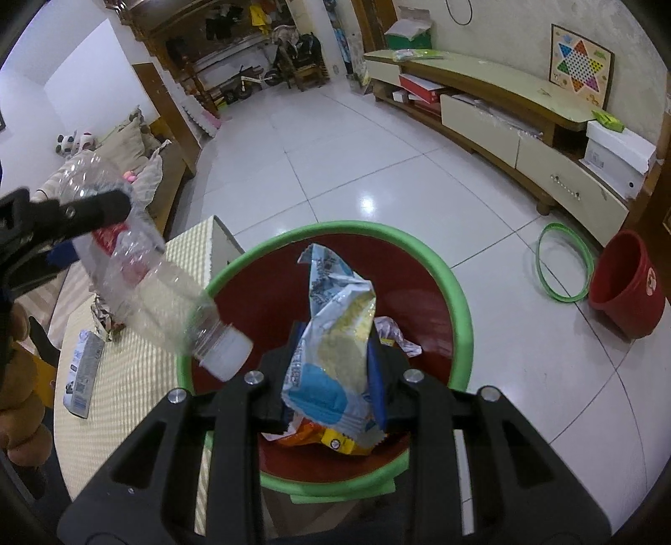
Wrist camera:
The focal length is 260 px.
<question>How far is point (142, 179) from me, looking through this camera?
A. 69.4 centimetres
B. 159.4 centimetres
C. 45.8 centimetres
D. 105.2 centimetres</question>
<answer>D</answer>
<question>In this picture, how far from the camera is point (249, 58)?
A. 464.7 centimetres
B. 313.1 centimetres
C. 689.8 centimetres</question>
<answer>B</answer>
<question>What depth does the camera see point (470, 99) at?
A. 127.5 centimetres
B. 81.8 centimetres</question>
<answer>B</answer>
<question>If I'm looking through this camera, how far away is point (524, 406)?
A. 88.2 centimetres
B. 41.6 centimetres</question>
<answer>B</answer>
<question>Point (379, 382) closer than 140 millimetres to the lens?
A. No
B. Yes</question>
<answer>B</answer>
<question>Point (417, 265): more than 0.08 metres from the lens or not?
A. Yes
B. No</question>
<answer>A</answer>
